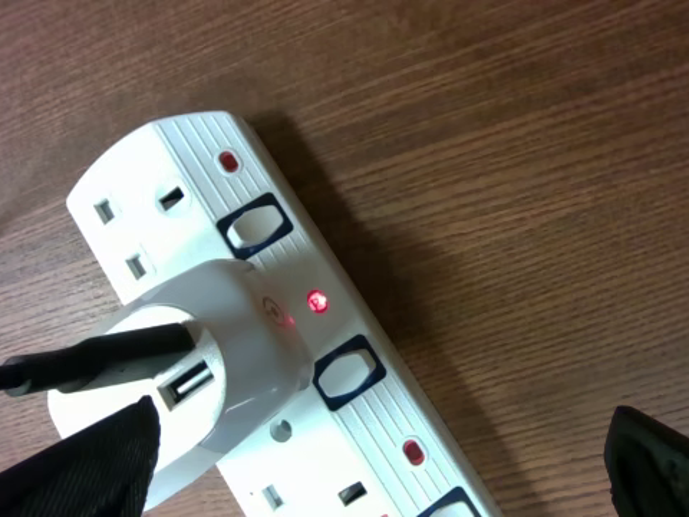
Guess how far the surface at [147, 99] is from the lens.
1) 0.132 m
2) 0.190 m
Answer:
2)
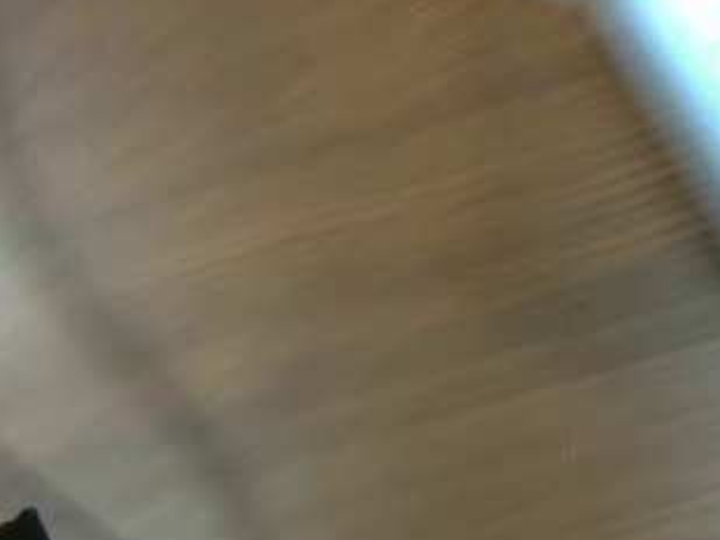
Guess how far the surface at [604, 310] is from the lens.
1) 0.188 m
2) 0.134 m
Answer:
1)
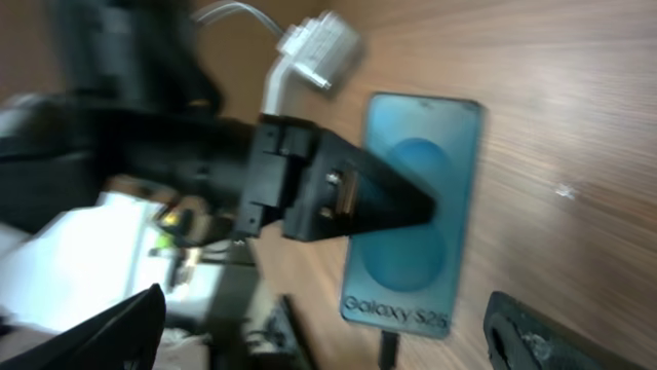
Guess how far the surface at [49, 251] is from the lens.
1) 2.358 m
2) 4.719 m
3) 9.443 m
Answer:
1)
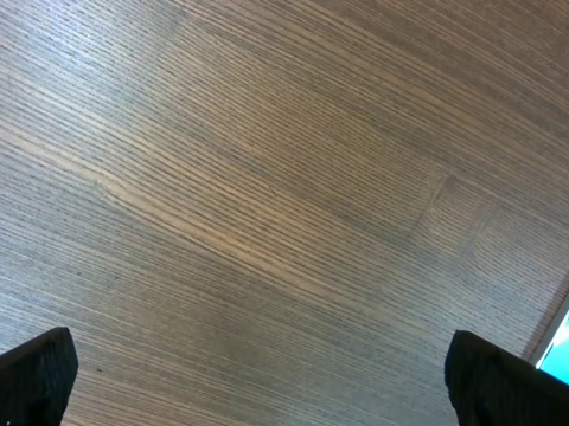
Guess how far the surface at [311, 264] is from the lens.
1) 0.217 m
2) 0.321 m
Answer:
1)
